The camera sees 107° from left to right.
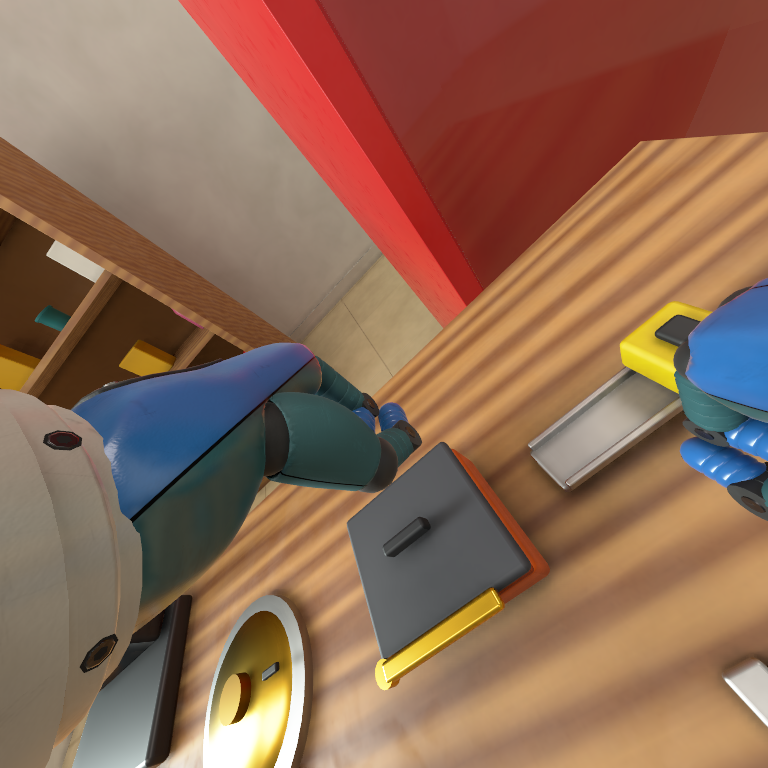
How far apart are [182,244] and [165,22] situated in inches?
44.04

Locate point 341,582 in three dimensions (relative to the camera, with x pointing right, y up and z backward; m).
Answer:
(-0.052, -0.245, -0.349)

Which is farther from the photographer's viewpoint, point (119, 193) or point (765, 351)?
point (119, 193)

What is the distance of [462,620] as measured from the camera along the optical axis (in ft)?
0.620

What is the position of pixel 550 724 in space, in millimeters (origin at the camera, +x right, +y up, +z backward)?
(115, -234, -195)

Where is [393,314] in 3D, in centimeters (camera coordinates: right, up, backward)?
(6.7, 49.3, -200.9)

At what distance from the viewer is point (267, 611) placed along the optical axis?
1.248 feet

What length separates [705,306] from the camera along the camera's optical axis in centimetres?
25.3

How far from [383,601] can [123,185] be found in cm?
271.4

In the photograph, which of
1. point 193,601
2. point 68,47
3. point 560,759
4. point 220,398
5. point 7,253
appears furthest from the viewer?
point 68,47

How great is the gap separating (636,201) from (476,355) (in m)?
0.262

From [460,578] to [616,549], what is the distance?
0.122 m

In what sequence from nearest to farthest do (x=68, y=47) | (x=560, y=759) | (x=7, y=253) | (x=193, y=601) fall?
(x=560, y=759) → (x=193, y=601) → (x=7, y=253) → (x=68, y=47)

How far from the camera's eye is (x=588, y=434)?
0.250 metres

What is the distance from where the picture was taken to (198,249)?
6.993 ft

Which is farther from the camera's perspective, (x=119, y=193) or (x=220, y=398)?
(x=119, y=193)

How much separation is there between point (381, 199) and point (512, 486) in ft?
1.881

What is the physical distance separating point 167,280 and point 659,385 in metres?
1.610

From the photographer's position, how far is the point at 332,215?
2.306 metres

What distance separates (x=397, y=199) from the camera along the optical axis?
1.663 ft

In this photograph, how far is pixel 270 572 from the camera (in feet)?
1.424

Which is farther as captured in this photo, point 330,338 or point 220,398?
point 330,338

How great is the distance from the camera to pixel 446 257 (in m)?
0.603
